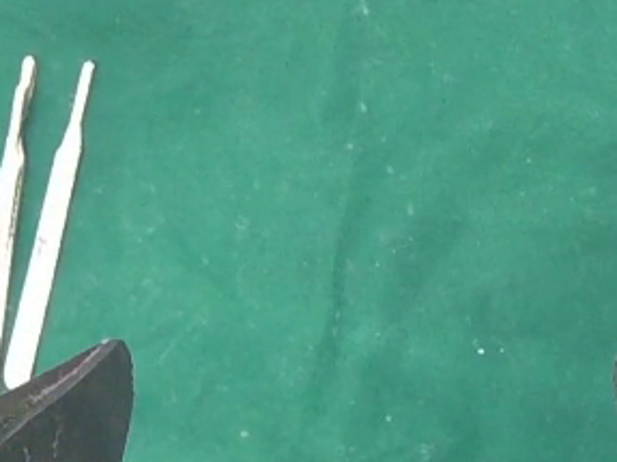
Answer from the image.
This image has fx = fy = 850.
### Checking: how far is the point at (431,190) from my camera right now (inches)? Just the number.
10.1

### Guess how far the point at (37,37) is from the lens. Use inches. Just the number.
12.3

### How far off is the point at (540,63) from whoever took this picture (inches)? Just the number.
9.5

